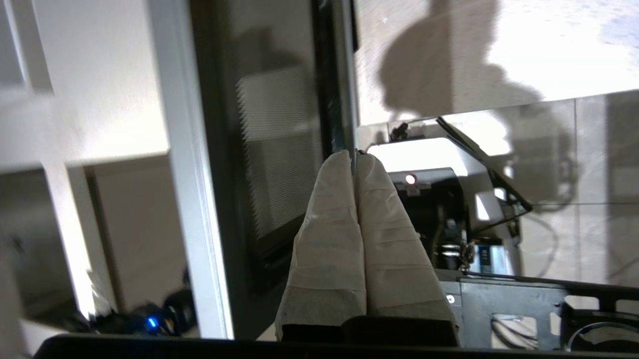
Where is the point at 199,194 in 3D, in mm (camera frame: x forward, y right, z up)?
(195, -73, -8)

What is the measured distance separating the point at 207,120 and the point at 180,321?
522mm

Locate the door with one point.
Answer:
[269,150]

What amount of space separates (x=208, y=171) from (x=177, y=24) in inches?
3.27

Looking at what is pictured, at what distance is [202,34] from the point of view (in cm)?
18.9

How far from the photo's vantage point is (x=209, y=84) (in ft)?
0.636

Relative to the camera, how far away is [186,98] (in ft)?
0.605

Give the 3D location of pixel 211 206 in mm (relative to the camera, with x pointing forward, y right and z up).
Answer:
(196, -67, -16)

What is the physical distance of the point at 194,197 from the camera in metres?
0.195

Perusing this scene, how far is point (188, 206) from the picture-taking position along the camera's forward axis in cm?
19.8

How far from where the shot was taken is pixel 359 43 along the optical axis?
0.414 m

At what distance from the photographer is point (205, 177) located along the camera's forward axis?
7.58 inches

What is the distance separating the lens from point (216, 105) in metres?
0.200
